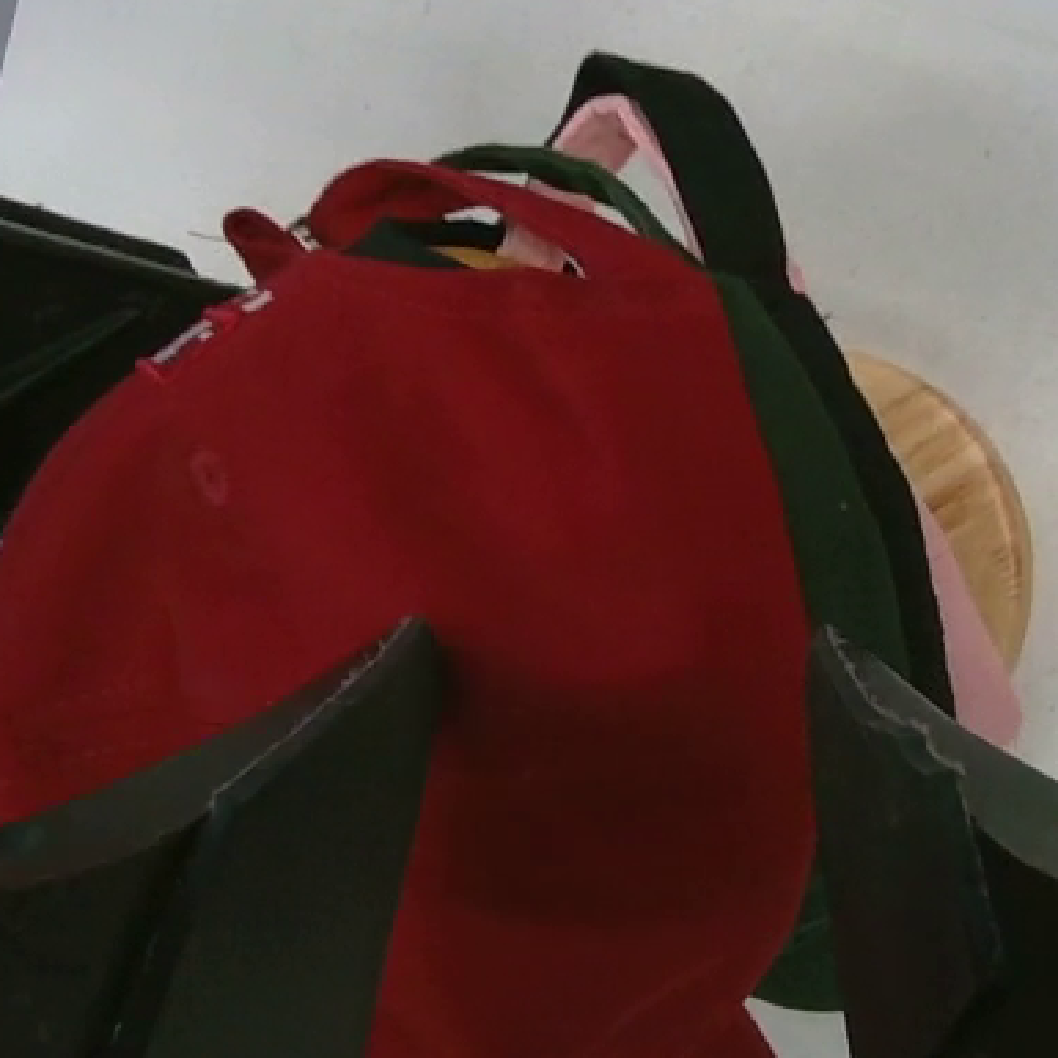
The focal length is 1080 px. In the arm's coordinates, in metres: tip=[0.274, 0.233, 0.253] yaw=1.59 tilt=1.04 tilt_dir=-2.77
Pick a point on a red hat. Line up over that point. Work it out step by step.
Red hat: at (512, 457)
Spot straight below the gripper: (647, 647)
Gap right in the image ~ -0.017 m
Gap up in the image ~ 0.027 m
Image right, in the arm's axes = (cos(yaw), sin(yaw)) = (cos(1.59), sin(1.59)) = (-0.019, 1.000)
Image up, in the arm's axes = (-sin(yaw), cos(yaw)) = (-1.000, -0.019)
Move = gap right * image right + gap up * image up = -0.017 * (-0.019, 1.000) + 0.027 * (-1.000, -0.019) = (-0.027, -0.018) m
Target = tip + move = (0.274, 0.233) + (-0.027, -0.018) = (0.247, 0.215) m
Length of the move = sqrt((-0.027)**2 + (-0.018)**2) = 0.032 m
Already lined up (within 0.02 m)? 0.032 >= 0.02, so no
